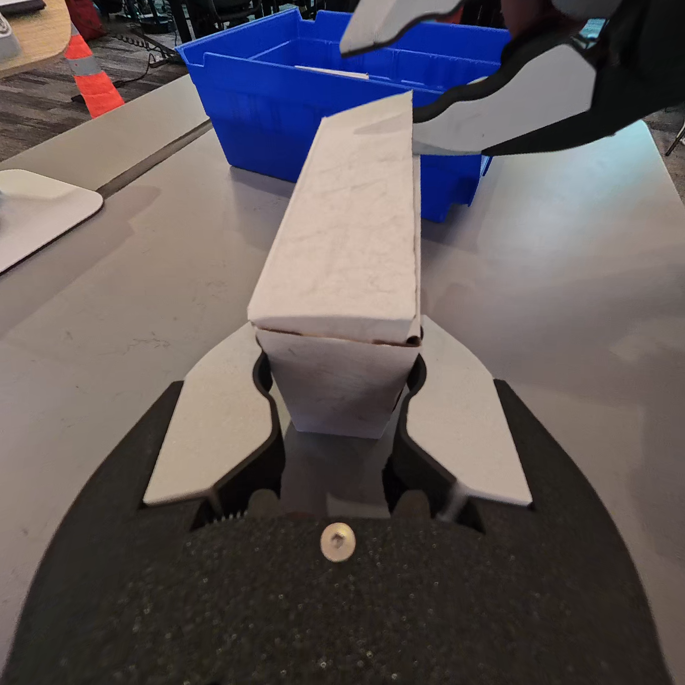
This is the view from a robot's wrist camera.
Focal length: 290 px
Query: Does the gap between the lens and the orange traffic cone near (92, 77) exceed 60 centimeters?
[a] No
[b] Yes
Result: [b] Yes
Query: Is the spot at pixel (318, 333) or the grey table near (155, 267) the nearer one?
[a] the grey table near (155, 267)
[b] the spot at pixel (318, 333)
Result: [b] the spot at pixel (318, 333)
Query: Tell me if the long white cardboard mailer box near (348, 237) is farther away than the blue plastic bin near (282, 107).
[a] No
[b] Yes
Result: [a] No
